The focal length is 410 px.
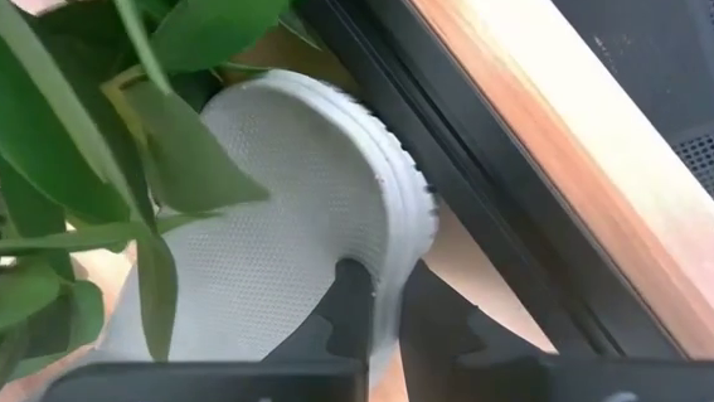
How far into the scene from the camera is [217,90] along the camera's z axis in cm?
11.3

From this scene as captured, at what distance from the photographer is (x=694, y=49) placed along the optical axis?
35.5 cm

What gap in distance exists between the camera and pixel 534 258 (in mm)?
92

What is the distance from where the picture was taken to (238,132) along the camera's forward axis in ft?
0.366

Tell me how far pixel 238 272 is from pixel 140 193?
46 mm

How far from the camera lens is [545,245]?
0.091 meters

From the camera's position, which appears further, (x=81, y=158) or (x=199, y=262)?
(x=199, y=262)

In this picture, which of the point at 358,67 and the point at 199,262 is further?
the point at 199,262

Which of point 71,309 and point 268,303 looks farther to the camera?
point 268,303

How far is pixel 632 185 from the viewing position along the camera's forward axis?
9.5cm

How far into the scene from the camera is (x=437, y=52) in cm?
9.2

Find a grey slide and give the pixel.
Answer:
(286, 229)

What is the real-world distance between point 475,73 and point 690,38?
0.375 m

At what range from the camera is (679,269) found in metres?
0.094

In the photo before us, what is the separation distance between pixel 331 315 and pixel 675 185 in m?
0.082

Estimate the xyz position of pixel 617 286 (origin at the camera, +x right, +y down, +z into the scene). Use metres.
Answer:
(0.055, 0.018, 0.087)

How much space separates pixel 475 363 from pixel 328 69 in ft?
0.273

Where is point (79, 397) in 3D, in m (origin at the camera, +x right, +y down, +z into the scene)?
(-0.023, 0.017, 0.033)
